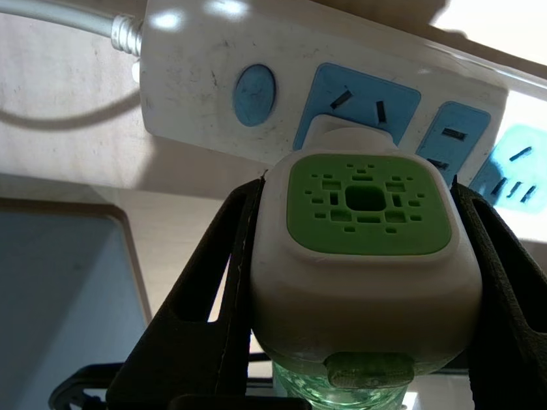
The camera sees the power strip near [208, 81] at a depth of 13.9 centimetres.
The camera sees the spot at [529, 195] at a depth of 16.0 centimetres.
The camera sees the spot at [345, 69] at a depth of 13.0 centimetres.
